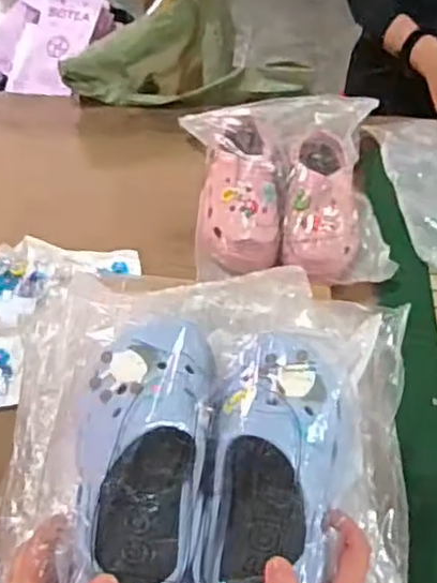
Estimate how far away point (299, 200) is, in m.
0.98
